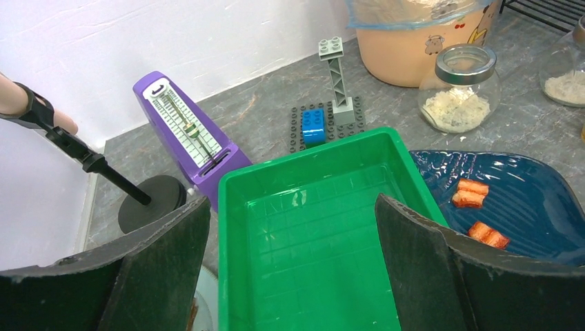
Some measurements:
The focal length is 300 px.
With the gripper at the image centre, which of its sides is less likely to bump the silver-lidded jar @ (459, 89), left or right?
left

Turning the image 90 degrees clockwise, in which half would the silver-lidded jar land, bottom or top?
bottom

